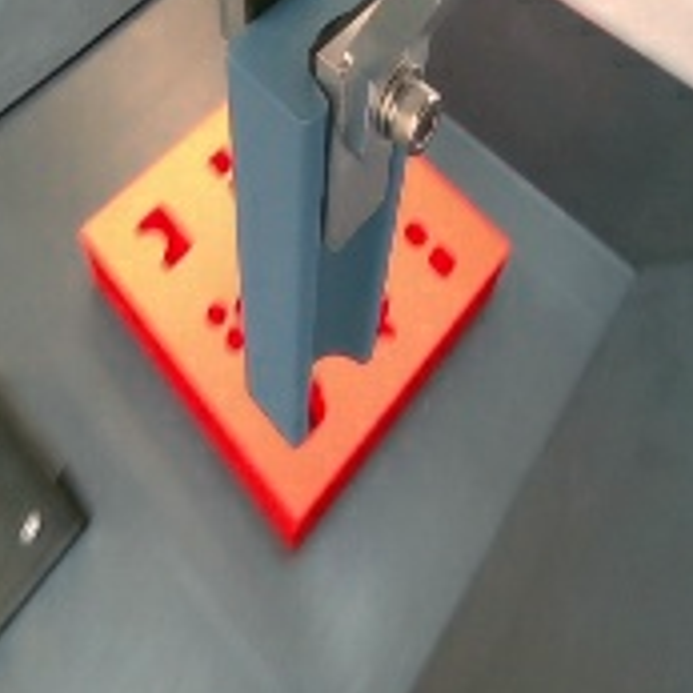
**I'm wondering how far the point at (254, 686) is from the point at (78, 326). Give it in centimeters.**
~23.8 cm

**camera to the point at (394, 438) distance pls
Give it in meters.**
~0.468 m

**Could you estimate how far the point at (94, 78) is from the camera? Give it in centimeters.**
~56.0 cm

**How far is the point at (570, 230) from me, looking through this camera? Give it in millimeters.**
~560 mm

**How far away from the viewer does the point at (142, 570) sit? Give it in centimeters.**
~41.0 cm

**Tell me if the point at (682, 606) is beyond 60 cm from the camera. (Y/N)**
N

